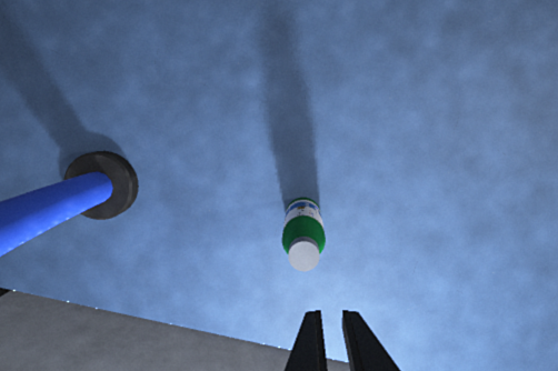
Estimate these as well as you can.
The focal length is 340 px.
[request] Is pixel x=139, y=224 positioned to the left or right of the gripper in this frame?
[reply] Left for pixel x=139, y=224.
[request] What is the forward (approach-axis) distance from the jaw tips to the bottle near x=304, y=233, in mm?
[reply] Looks like 229 mm.
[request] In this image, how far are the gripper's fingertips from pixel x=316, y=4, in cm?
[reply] Around 40.1 cm, I'd say.
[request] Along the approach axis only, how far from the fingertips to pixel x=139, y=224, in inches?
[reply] Approx. 13.7 in.
